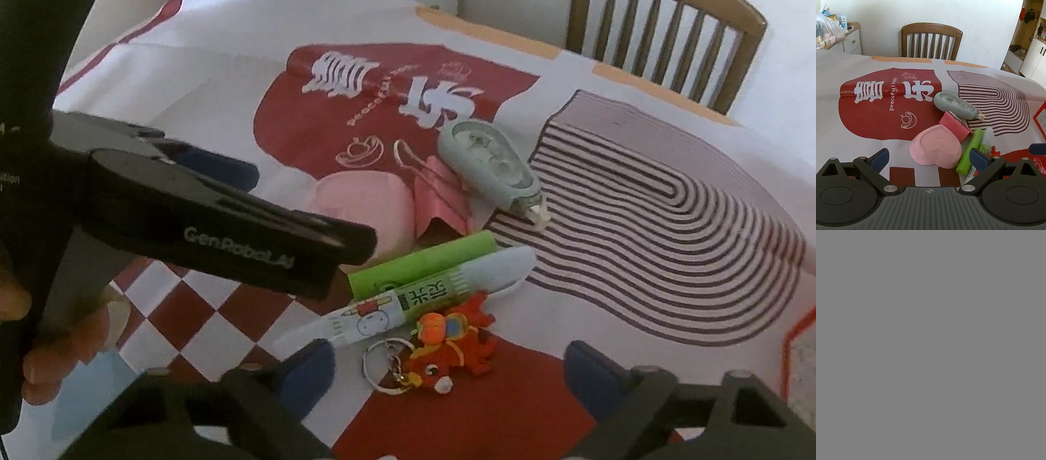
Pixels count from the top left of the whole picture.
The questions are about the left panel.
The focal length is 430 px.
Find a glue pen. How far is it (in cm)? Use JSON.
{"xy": [402, 307], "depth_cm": 20.5}
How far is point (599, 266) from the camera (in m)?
0.233
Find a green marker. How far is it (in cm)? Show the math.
Position in the image: (419, 265)
Edge pixels: (350, 288), (496, 240)
Apparent size = √((496 − 350)² + (288 − 240)²) = 154 px
Actual size ≈ 8.1 cm
Distance from the camera = focal length × actual size / apparent size = 430 × 8.1 / 154 = 22.6 cm
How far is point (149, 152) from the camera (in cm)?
12.8
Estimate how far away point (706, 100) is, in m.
0.878
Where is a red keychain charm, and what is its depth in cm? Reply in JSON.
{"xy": [453, 347], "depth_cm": 19.5}
